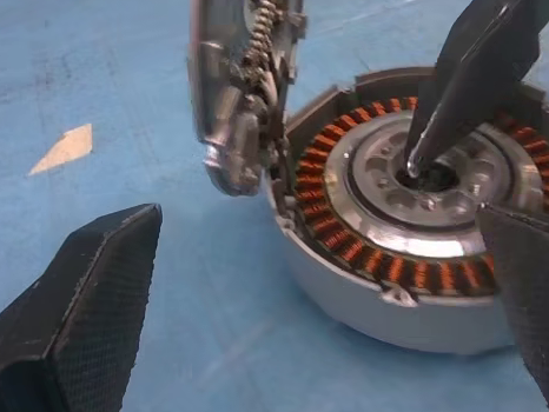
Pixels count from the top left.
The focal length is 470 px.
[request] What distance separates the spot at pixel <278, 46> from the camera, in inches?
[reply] It's about 5.0 inches away.
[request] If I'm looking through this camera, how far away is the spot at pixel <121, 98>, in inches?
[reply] It's 9.2 inches away.
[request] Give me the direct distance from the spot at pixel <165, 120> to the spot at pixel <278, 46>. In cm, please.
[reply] Roughly 10.3 centimetres in a straight line.
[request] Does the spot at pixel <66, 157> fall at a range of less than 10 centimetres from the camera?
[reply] No
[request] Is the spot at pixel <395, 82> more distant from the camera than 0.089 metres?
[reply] Yes
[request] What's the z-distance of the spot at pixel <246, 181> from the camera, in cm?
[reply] The spot at pixel <246, 181> sits about 11.0 centimetres away.
